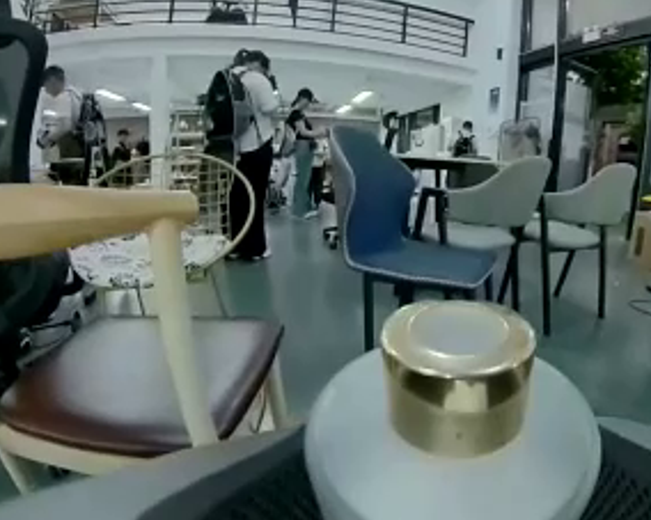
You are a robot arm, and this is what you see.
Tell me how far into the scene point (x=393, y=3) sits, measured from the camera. 5.09 meters
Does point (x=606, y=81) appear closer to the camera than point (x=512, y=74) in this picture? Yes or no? yes
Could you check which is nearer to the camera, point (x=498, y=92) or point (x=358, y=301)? point (x=358, y=301)
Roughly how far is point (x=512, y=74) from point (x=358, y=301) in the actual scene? 5.23 meters
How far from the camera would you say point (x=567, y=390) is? 0.06 meters
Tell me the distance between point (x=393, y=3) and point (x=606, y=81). 3.75 meters
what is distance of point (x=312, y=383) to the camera 1.19 meters
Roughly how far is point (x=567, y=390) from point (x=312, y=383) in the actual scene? 1.20 meters
